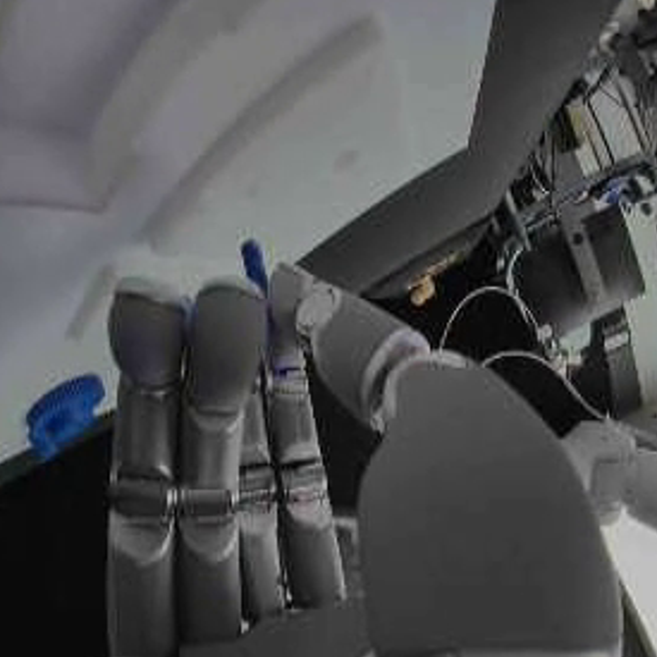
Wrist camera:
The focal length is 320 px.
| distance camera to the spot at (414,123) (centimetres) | 16.6 |
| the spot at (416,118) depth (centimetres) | 16.3 |
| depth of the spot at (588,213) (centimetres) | 101.2 |
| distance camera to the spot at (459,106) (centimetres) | 16.7 |
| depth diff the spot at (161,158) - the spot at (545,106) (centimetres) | -11.6 |
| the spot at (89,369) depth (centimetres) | 18.8 |
